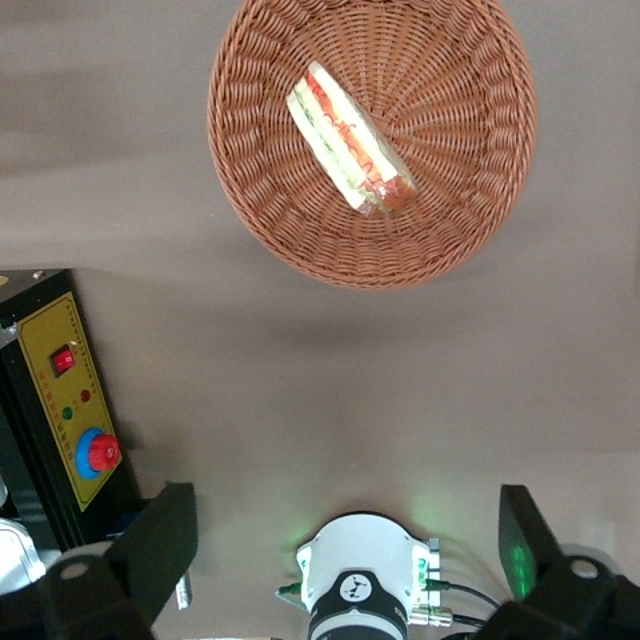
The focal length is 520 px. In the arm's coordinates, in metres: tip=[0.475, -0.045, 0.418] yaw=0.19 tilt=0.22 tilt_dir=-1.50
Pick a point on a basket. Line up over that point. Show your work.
Basket: at (438, 72)
Spot straight below the gripper: (386, 230)
Error right in the image ~ 0.049 m
Error up in the image ~ 0.148 m
Image right, in the arm's axes = (cos(yaw), sin(yaw)) = (cos(0.19), sin(0.19)) = (0.982, 0.189)
Image up, in the arm's axes = (-sin(yaw), cos(yaw)) = (-0.189, 0.982)
Move = error right * image right + error up * image up = 0.049 * (0.982, 0.189) + 0.148 * (-0.189, 0.982) = (0.020, 0.155) m
Target = tip + move = (0.475, -0.045) + (0.020, 0.155) = (0.495, 0.110) m
Length of the move = sqrt(0.020**2 + 0.155**2) = 0.156 m
Lined up before moving (within 0.02 m)? 0.156 >= 0.02, so no
